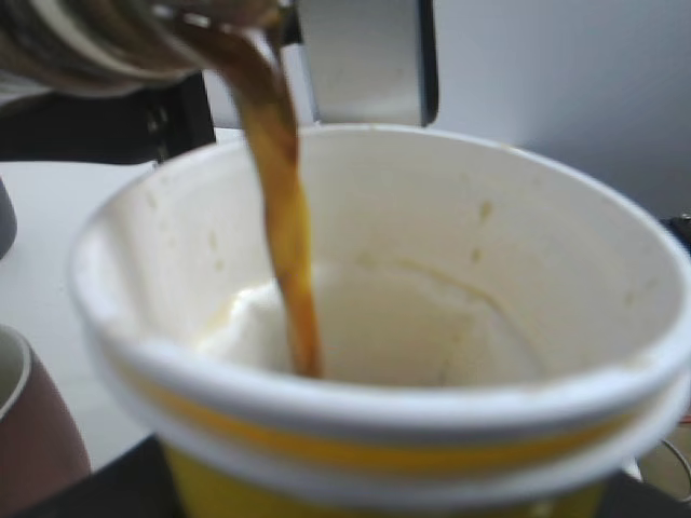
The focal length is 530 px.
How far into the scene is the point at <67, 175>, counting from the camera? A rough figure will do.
51 cm
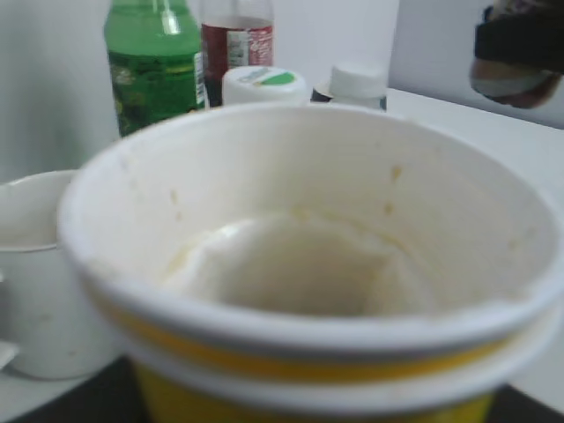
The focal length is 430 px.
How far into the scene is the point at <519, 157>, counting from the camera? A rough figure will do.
51 cm
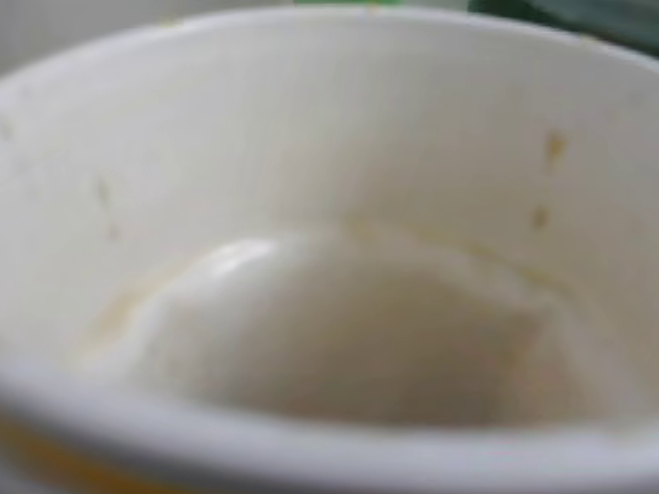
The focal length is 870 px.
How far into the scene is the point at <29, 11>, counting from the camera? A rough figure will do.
15 cm
